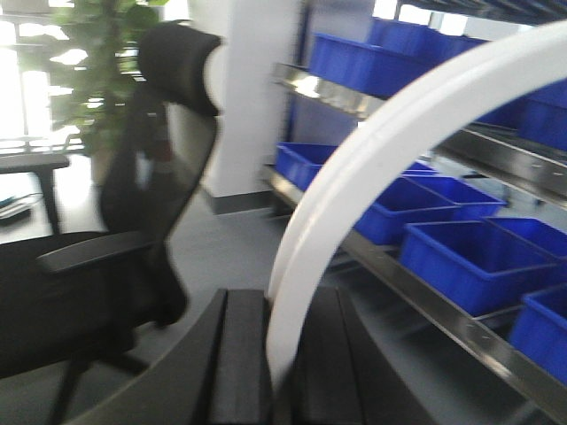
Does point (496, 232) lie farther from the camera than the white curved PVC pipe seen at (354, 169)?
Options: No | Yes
Yes
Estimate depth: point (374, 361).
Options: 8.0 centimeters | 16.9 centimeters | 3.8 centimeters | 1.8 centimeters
8.0 centimeters
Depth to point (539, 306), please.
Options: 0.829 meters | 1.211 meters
1.211 meters
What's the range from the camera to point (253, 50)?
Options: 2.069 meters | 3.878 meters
2.069 meters
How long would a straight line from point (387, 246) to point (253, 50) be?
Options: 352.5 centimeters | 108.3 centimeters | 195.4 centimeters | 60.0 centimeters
108.3 centimeters
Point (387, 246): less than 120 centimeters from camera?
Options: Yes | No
No
